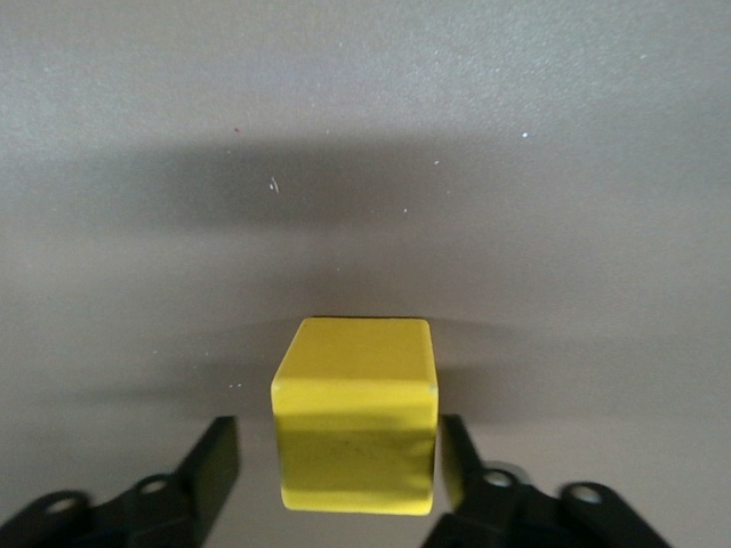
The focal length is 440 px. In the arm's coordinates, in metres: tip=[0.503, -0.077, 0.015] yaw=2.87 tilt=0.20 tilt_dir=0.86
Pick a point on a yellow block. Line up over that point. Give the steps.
Yellow block: pixel (354, 385)
Spot straight below the gripper: (339, 436)
Error right in the picture ≈ 0.009 m
Error up in the picture ≈ 0.032 m
Picture right, in the arm's axes = (cos(yaw), sin(yaw)) = (cos(2.87), sin(2.87)) = (-0.963, 0.268)
Picture up, in the arm's axes = (-sin(yaw), cos(yaw)) = (-0.268, -0.963)
Move = error right × picture right + error up × picture up = 0.009 × (-0.963, 0.268) + 0.032 × (-0.268, -0.963) = (-0.017, -0.028) m
Goal = tip + move = (0.503, -0.077) + (-0.017, -0.028) = (0.486, -0.105) m
Length of the move = √((-0.017)² + (-0.028)²) = 0.033 m
Lined up to begin with (within 0.02 m)? 0.033 ≥ 0.02, so no
